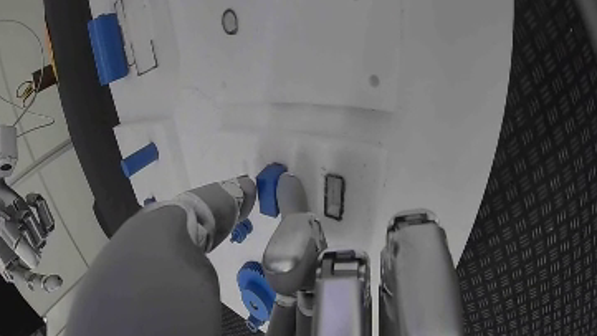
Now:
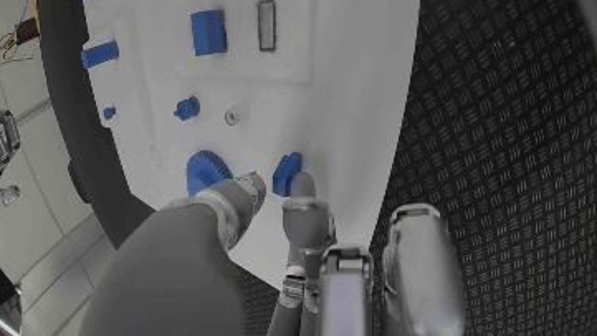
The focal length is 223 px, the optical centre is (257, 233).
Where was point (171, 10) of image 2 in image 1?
[221, 141]
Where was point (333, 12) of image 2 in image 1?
[400, 197]
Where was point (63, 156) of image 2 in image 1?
[87, 195]
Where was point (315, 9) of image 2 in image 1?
[383, 191]
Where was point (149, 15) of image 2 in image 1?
[192, 130]
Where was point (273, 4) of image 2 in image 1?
[343, 181]
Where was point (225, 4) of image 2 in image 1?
[287, 160]
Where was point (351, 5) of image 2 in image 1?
[418, 196]
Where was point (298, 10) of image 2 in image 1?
[367, 193]
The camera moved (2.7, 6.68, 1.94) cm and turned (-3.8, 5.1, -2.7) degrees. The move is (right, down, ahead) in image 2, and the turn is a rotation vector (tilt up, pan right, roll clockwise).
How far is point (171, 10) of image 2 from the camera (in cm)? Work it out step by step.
Same point in image 1: (221, 141)
Lens distortion: too large to triangulate
Depth ≈ 12.5 cm
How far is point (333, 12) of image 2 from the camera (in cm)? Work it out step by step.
Same point in image 1: (400, 197)
Lens distortion: too large to triangulate
Depth ≈ 8.4 cm
